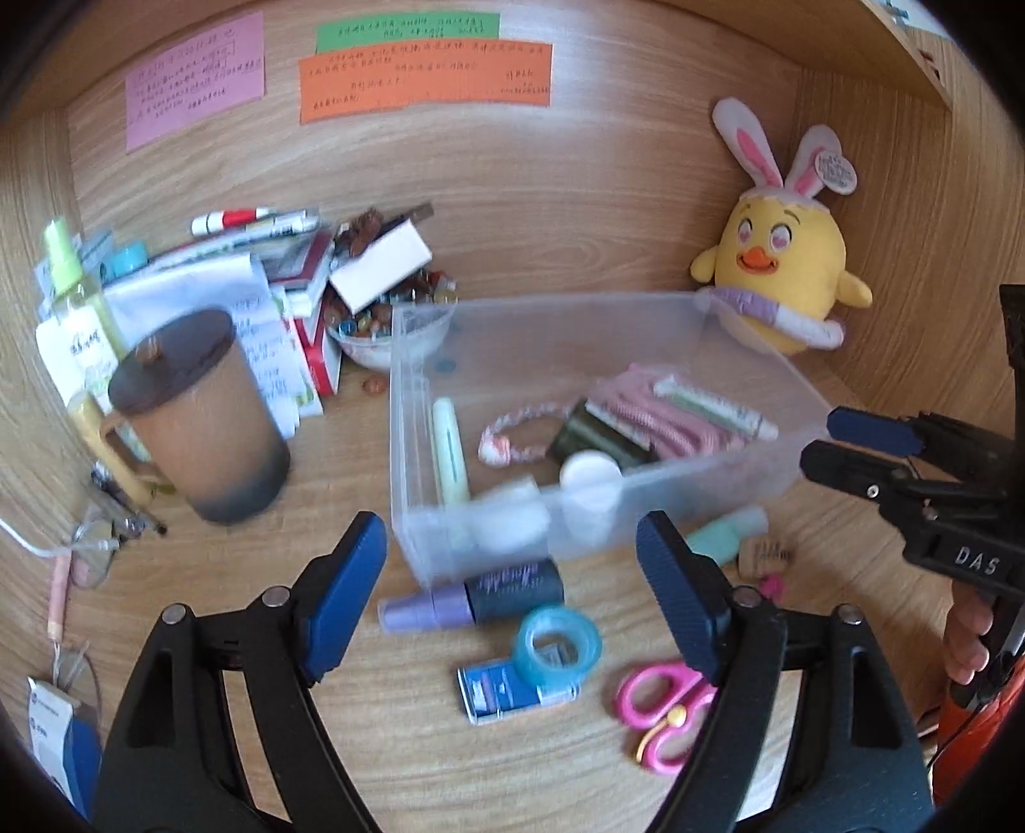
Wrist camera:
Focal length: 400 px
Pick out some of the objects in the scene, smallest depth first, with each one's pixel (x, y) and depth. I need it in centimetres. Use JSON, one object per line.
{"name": "pink scissors", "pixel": [688, 693], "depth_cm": 14.0}
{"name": "brown mug", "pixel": [189, 392], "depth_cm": 14.2}
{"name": "small blue box", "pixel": [493, 691], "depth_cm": 14.4}
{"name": "blue tape roll", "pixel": [575, 628], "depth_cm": 16.1}
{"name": "white bowl", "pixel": [375, 354], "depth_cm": 27.1}
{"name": "yellow plush toy", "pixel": [778, 260], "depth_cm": 28.2}
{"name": "clear plastic box", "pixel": [493, 358], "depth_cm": 28.4}

